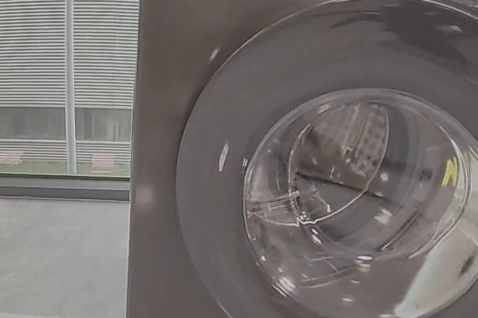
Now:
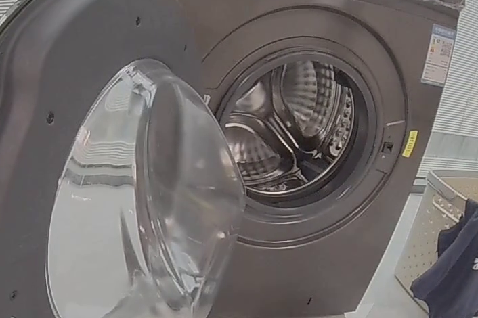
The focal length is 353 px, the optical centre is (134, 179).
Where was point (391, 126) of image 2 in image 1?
[434, 150]
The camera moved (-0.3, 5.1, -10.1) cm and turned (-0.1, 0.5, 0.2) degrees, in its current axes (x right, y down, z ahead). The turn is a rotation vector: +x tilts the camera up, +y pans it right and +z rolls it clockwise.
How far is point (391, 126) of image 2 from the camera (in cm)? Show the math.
Same point in image 1: (434, 150)
Lens distortion: too large to triangulate
Estimated depth ≈ 57.0 cm
